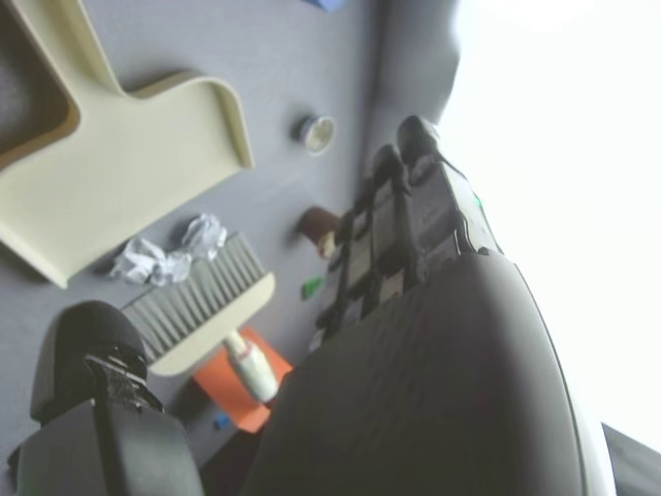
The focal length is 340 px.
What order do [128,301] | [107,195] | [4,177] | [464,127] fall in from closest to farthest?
[4,177] → [107,195] → [128,301] → [464,127]

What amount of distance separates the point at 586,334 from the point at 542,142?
314 millimetres

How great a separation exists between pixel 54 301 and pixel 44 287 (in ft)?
0.050

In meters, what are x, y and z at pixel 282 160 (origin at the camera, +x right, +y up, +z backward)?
(-0.074, 0.108, -0.355)

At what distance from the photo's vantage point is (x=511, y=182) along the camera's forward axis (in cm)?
43.7

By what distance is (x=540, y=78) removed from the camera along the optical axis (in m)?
0.346

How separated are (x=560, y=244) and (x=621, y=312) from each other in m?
0.130

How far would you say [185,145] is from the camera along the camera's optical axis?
256 millimetres

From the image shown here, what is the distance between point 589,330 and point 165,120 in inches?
23.36

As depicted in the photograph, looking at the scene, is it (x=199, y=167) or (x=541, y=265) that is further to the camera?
(x=541, y=265)

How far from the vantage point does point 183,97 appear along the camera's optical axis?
23.4 cm

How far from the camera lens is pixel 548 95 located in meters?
0.353

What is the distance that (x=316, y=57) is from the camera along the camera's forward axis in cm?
31.4

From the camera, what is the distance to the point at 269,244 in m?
0.418

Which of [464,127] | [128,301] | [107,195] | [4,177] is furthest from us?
[464,127]

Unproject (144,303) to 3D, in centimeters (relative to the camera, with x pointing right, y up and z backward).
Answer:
(-19.1, -3.6, -30.9)

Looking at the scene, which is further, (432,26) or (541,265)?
(541,265)

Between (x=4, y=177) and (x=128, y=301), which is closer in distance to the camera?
(x=4, y=177)

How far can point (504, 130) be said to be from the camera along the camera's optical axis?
399 millimetres

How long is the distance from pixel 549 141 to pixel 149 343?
471 mm

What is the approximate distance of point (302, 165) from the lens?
385 mm

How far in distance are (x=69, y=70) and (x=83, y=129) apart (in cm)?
3.2

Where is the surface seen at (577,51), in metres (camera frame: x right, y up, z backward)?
(0.213, 0.202, -0.318)
